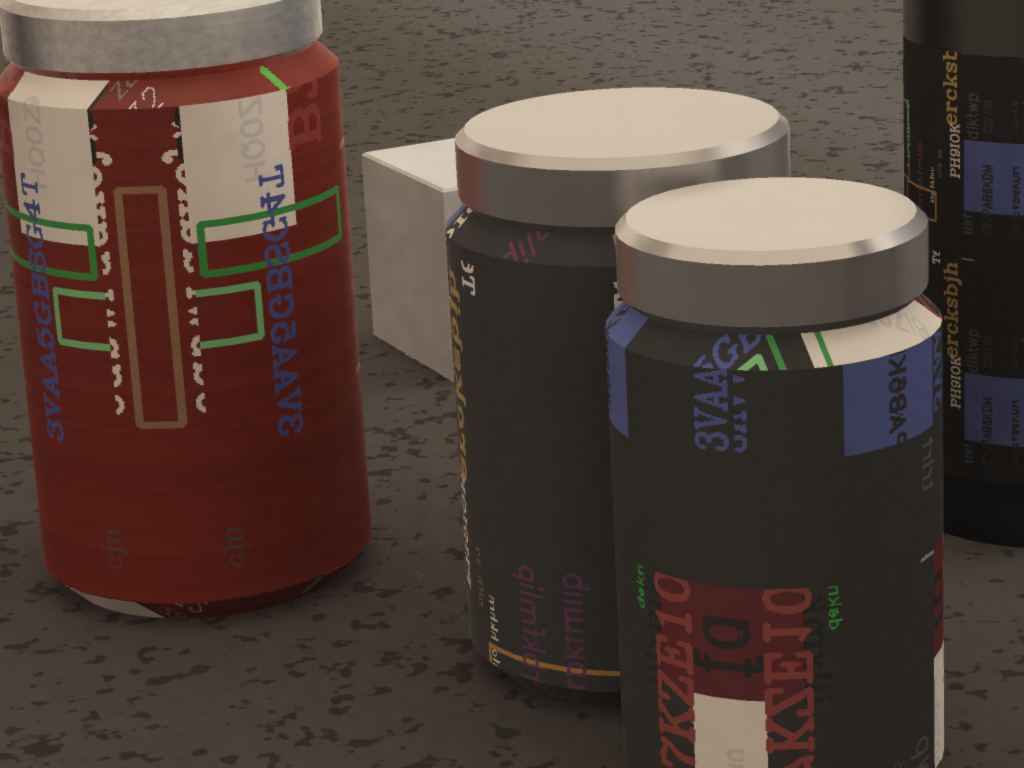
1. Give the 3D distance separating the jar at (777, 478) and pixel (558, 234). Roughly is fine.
8 cm
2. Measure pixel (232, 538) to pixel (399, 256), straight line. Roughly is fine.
20 cm
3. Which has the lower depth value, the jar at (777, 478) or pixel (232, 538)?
the jar at (777, 478)
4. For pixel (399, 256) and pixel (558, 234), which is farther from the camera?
pixel (399, 256)
